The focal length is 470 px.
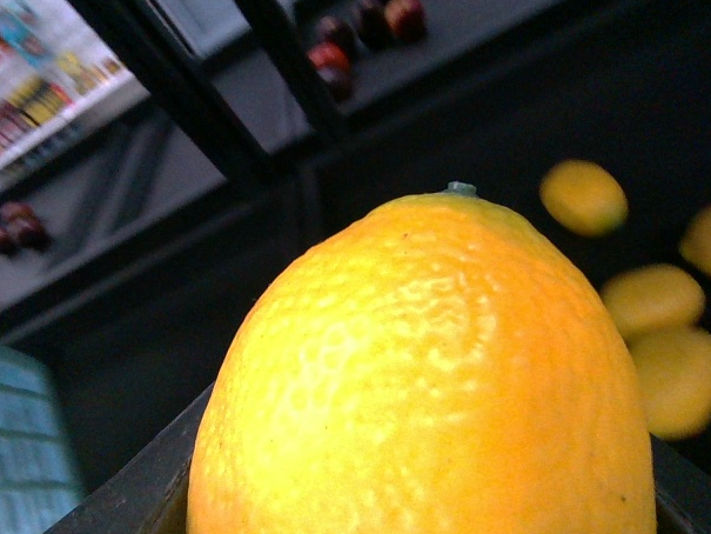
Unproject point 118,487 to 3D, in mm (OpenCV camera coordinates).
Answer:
(-34, 31, 66)

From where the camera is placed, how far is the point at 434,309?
0.197 feet

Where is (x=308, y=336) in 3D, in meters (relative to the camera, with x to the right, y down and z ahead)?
(-0.006, 0.009, 0.063)

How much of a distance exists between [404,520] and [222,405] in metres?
0.030

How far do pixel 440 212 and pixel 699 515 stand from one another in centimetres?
5.5

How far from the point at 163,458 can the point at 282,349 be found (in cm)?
2.8

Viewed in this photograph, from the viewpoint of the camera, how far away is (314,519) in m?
0.055

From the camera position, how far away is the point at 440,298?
2.39 inches

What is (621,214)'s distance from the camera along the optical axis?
0.445 metres

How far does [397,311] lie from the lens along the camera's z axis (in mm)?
61

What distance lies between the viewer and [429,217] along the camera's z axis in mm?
70

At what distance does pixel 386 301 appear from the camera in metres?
0.062

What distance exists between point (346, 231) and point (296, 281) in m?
0.012

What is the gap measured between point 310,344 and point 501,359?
24 millimetres

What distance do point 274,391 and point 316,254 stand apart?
0.075 feet

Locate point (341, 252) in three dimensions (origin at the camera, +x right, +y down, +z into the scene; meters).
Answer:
(-0.002, -0.002, 0.071)

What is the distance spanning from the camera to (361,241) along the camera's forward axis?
7.0 cm

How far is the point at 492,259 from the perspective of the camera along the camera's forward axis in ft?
0.212
